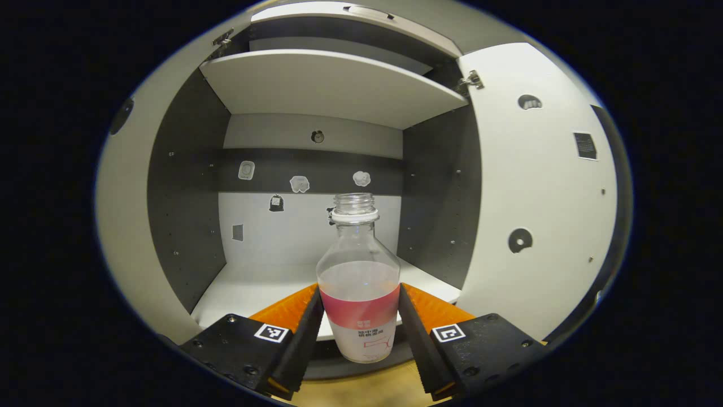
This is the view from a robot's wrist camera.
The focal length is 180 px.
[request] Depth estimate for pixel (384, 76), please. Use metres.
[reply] 0.218 metres or so.
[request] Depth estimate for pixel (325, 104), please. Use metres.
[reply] 0.330 metres or so.
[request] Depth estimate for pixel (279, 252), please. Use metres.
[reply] 0.403 metres or so.
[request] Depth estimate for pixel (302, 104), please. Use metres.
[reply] 0.321 metres or so.
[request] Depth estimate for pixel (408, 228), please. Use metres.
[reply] 0.465 metres or so.
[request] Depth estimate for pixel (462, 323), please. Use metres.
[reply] 0.062 metres or so.
